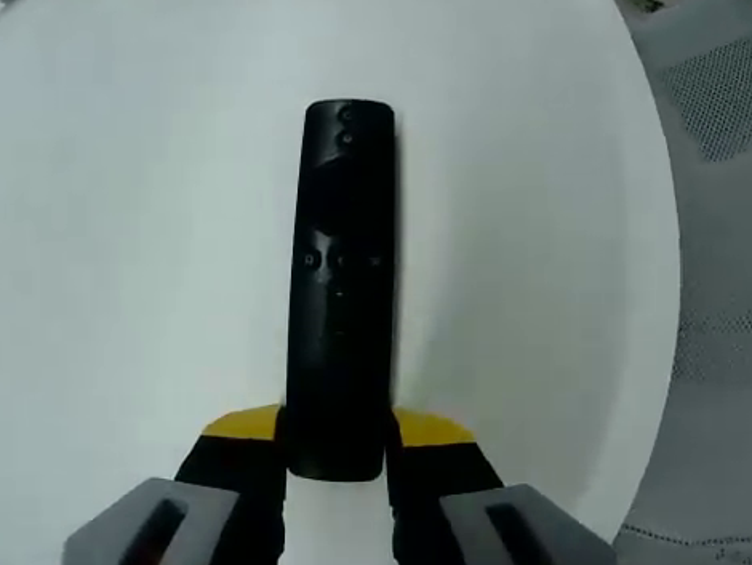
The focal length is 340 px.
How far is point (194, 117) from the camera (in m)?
0.148
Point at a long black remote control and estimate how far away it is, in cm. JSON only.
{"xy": [335, 416], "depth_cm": 10.3}
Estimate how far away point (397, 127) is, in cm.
14.2
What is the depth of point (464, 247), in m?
0.131
